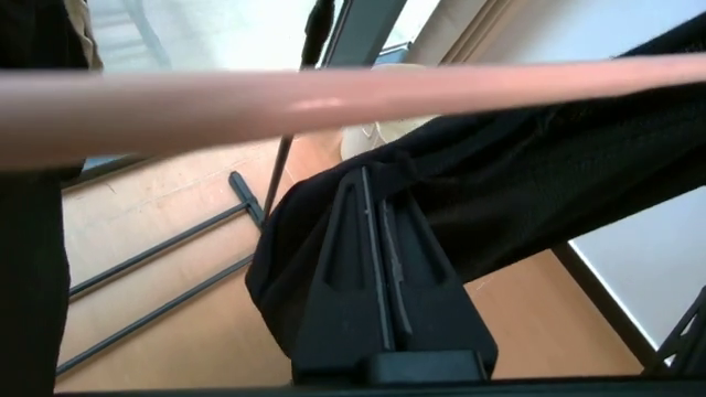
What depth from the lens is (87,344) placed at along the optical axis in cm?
94.6

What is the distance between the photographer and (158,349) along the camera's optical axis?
3.256ft

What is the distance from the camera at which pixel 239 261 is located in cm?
117.2

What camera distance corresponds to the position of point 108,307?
3.286ft

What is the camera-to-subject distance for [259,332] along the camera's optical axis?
1098 mm

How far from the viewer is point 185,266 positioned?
1.117m

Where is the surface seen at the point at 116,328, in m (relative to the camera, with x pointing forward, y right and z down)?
(0.984, -0.646, 0.363)

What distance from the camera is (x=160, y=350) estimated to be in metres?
0.993

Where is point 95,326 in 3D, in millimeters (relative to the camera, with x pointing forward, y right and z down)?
(971, -696, 356)

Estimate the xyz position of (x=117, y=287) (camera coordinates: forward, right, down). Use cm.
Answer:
(103.1, -67.3, 26.1)

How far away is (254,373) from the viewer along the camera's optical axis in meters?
1.045

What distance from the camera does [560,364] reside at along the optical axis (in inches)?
54.25
